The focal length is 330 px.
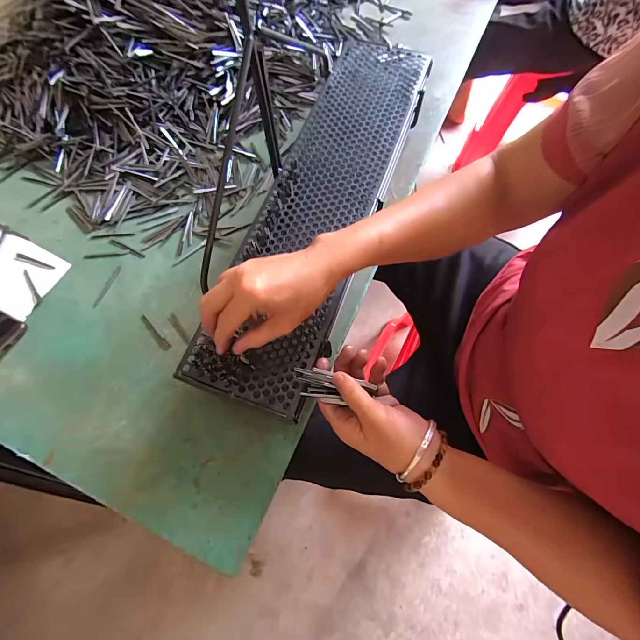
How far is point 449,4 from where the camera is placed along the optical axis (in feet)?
2.263

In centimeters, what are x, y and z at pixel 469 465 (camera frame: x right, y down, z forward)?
(13.3, 13.0, 29.1)

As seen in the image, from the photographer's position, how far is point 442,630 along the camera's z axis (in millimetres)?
827

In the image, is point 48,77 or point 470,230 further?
point 48,77

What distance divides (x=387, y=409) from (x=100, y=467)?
352 millimetres

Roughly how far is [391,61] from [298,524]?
1084 mm

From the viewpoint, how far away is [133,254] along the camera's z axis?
1.628ft

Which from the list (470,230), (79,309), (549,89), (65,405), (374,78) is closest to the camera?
(470,230)

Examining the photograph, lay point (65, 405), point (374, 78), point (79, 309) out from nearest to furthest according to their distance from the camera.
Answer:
1. point (65, 405)
2. point (79, 309)
3. point (374, 78)

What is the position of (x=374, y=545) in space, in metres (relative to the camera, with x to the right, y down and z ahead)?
(0.150, 0.616, 0.888)

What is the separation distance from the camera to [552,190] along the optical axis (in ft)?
1.031

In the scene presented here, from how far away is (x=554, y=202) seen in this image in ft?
1.058

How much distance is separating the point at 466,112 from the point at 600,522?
156.5cm

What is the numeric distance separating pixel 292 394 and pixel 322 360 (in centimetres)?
5.0

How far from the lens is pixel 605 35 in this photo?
734 millimetres

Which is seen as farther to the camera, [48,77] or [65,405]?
[48,77]

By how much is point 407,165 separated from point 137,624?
122.4 centimetres

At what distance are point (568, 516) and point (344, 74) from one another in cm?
64.2

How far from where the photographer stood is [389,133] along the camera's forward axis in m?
0.476

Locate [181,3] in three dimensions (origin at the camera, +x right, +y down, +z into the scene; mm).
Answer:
(-241, -551, 568)

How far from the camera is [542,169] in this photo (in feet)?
1.000

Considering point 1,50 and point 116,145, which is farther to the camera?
point 1,50

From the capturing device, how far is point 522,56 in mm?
814
